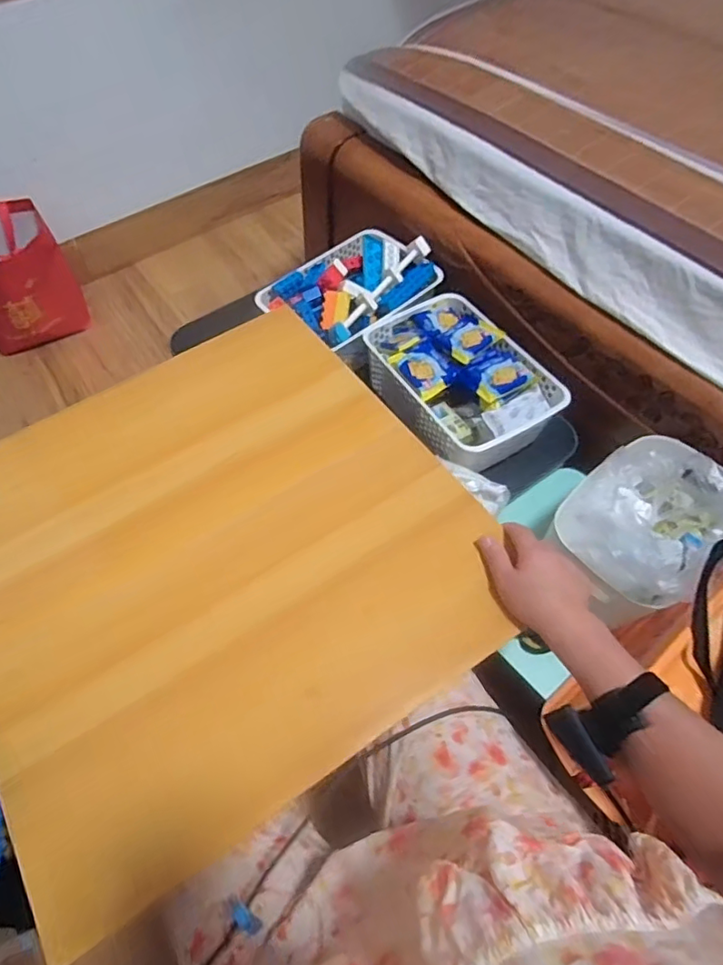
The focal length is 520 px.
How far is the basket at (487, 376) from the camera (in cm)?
88.1
